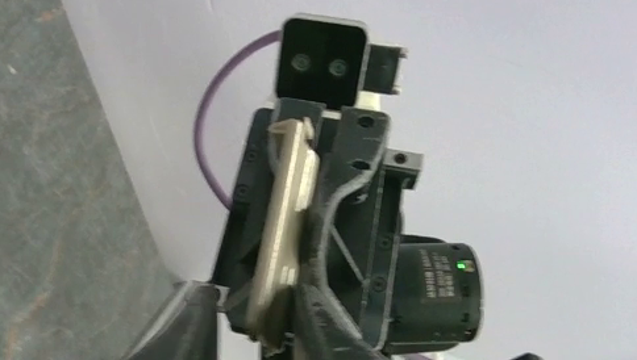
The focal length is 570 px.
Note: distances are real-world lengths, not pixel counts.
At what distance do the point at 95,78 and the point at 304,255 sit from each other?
2.178 ft

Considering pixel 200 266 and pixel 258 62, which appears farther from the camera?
pixel 200 266

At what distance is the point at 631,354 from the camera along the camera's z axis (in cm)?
77.9

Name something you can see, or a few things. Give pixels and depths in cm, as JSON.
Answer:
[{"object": "thin cream plate", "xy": [280, 224], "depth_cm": 14.3}]

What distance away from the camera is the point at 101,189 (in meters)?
0.65

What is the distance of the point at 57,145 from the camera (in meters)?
0.59

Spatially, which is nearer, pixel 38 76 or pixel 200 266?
pixel 38 76

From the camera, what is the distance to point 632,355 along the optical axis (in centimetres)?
77.9

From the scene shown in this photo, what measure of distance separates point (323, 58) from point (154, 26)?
19.49 inches

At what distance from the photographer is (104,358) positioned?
1.870 ft

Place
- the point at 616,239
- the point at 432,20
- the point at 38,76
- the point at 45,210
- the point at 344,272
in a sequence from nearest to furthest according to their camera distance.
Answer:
the point at 344,272
the point at 45,210
the point at 38,76
the point at 432,20
the point at 616,239

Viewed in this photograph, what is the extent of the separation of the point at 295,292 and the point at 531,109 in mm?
626

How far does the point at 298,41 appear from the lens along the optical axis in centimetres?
27.5

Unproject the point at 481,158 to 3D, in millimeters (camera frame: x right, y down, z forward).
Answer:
(196, -25, 723)

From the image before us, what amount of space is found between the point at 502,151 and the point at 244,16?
1.156 ft

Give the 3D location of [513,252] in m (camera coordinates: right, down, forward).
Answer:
(0.249, 0.096, 0.754)

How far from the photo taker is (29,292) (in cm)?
48.8

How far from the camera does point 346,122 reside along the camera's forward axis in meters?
0.24
